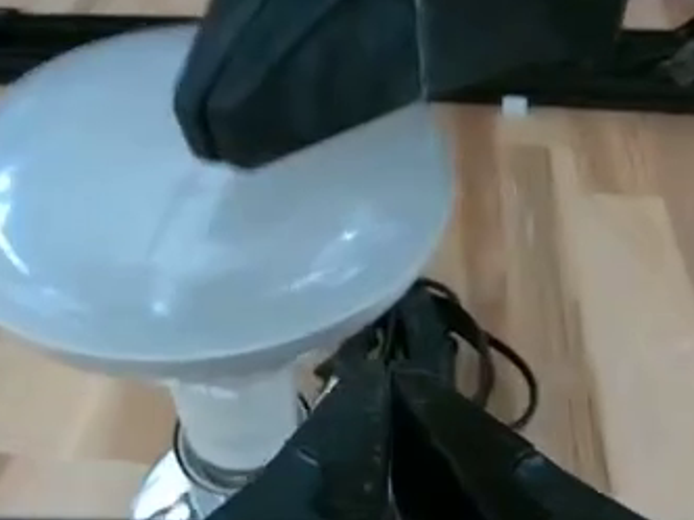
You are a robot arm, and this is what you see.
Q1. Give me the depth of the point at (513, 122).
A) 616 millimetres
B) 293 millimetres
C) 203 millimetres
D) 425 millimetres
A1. D)

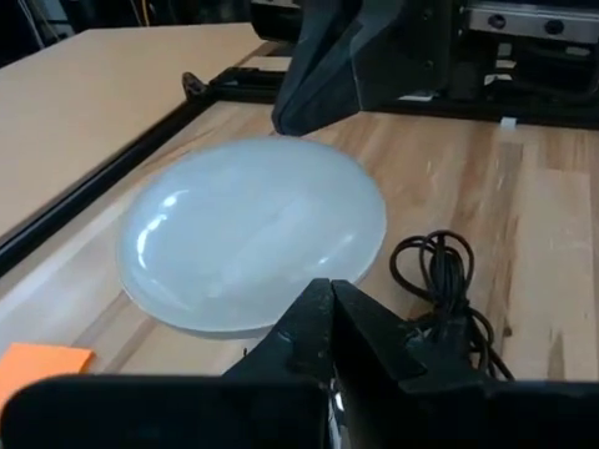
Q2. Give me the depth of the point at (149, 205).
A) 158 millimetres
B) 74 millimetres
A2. A)

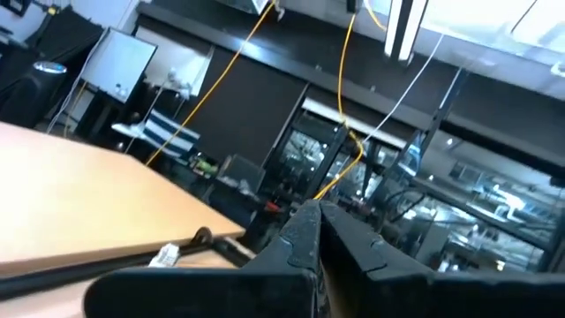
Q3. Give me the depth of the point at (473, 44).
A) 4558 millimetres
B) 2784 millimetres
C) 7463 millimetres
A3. B)

